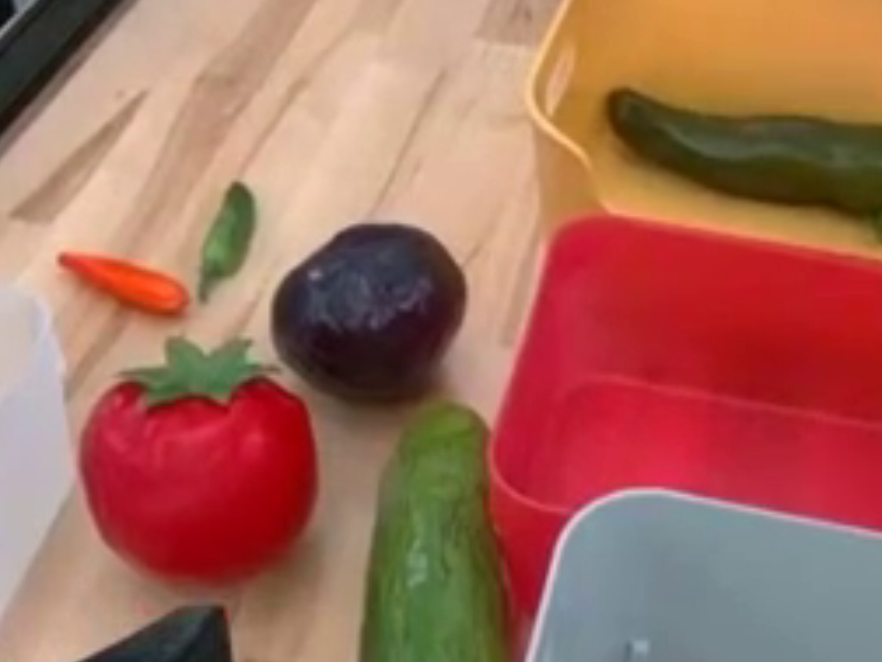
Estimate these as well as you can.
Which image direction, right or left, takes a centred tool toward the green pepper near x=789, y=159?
Right
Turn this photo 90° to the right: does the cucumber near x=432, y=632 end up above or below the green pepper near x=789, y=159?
Above
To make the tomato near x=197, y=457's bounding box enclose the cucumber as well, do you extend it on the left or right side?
Right
